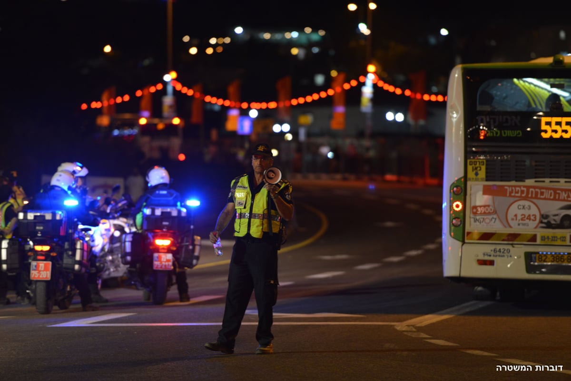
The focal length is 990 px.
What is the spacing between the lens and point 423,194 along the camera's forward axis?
147 feet

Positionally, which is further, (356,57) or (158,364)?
(356,57)

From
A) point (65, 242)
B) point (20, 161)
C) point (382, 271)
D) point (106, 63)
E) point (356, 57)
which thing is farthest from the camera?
point (356, 57)

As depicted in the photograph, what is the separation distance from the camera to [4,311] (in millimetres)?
12617

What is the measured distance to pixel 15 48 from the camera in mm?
28547

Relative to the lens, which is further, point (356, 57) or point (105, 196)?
point (356, 57)

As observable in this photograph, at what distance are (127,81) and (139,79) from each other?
7195mm

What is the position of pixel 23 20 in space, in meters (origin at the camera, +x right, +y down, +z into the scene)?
(-7.61, -4.93, 28.86)

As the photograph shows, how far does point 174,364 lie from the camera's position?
832 cm

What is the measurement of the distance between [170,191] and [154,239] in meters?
0.72

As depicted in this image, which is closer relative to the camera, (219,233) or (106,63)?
(219,233)

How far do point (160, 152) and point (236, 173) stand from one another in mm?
4643

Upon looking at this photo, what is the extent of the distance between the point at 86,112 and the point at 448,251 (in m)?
22.2

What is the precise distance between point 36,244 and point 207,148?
46.3m

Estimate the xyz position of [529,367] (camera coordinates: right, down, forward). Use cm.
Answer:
(204, 148, 830)

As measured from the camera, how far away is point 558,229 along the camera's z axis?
1164 centimetres

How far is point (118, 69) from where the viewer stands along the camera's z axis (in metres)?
68.6

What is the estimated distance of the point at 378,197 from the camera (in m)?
43.8

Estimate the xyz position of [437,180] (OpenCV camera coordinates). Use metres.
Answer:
(7.81, -0.54, 51.09)

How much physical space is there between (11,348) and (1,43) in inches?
827

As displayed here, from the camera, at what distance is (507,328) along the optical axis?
10.8m

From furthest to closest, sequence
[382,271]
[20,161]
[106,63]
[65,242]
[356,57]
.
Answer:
1. [356,57]
2. [106,63]
3. [20,161]
4. [382,271]
5. [65,242]

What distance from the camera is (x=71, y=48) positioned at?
30.3m
